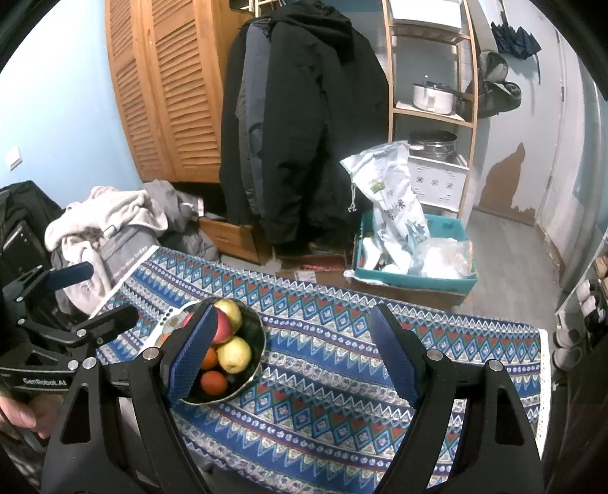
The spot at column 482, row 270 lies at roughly 92.6 cm from the camera.
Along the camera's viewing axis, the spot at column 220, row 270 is 58.2 cm out.
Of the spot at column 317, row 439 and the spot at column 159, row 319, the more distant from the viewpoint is the spot at column 159, row 319.
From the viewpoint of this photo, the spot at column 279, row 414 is 30.6 cm away.
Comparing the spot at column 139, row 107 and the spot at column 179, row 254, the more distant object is the spot at column 139, row 107.
